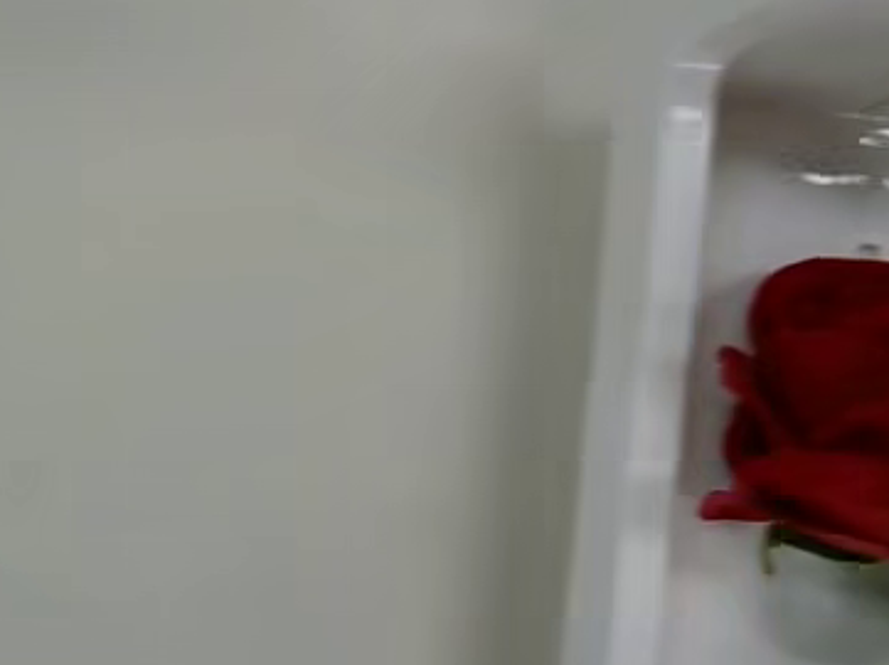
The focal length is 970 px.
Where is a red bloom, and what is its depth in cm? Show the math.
Position in the image: (838, 402)
Edges: (820, 259), (820, 540)
Size in pixels = 540 - 259 = 281 px
Real size ~ 6.4 cm
Depth = focal length * real size / size in pixels = 970 * 6.4 / 281 = 22.1 cm
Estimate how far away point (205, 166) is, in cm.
23.8
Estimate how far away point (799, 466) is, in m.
0.21
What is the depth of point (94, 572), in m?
0.25
